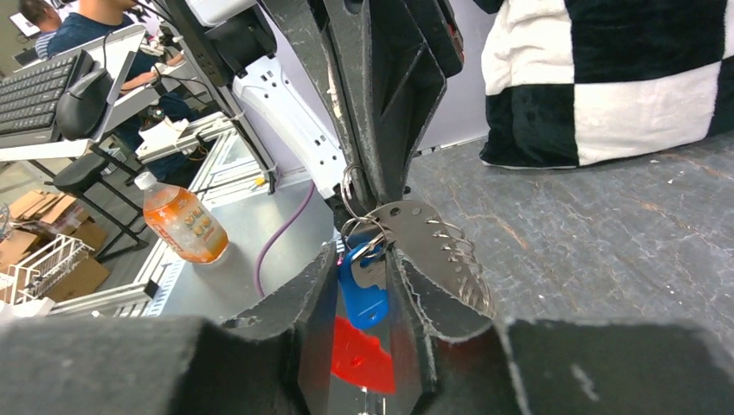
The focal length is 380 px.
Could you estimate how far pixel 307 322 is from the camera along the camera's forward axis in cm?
7.5

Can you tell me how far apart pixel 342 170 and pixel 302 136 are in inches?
2.72

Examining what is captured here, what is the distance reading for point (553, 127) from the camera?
56.3cm

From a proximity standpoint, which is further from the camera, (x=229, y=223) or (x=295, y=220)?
(x=229, y=223)

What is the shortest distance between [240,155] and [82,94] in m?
0.606

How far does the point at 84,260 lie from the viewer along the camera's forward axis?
2.245 meters

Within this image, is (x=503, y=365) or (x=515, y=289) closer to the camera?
(x=503, y=365)

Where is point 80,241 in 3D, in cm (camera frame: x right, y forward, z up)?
(-180.1, 234.1, -20.8)

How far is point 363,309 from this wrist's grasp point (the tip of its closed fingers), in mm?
24

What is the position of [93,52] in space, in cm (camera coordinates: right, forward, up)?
(-39.8, 54.2, 22.9)

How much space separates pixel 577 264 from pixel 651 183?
17.5 cm

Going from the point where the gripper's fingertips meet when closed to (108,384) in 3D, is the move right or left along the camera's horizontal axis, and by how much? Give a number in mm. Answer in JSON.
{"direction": "left", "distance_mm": 19}

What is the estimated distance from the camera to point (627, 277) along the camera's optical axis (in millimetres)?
435

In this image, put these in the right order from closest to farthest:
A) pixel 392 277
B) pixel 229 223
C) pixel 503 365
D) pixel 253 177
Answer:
pixel 503 365
pixel 392 277
pixel 229 223
pixel 253 177

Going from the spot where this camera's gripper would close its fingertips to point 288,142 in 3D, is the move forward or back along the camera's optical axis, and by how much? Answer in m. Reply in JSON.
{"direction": "forward", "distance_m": 0.347}

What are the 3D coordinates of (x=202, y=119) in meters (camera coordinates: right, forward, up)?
(-0.578, 1.328, 0.318)

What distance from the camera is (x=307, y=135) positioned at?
0.490 metres

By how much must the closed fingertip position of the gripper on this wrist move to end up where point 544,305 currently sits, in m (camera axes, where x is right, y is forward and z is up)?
(0.216, 0.297, -0.100)

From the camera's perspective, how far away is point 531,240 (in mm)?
519

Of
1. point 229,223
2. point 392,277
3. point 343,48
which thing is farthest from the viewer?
point 229,223

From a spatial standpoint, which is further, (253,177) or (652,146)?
(253,177)

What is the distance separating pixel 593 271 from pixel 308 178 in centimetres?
57.7

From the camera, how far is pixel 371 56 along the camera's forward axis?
0.143 m

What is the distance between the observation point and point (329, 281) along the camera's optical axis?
0.102m

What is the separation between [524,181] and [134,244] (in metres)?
2.636

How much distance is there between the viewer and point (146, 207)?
2.145 feet

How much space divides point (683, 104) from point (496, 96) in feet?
0.789
